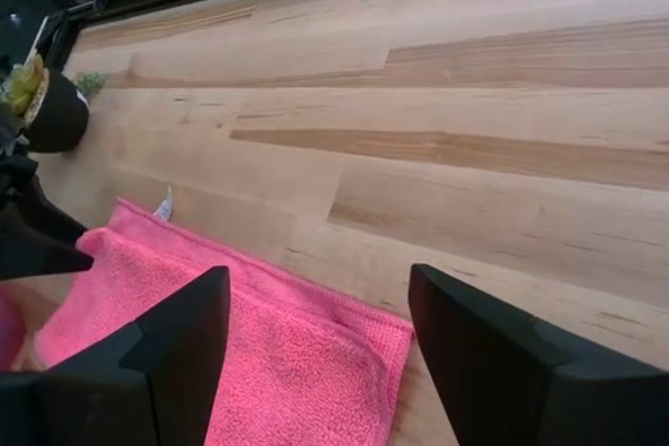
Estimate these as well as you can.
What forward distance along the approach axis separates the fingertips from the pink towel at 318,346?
That'd be 0.10 meters.
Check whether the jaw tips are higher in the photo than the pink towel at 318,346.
Yes.
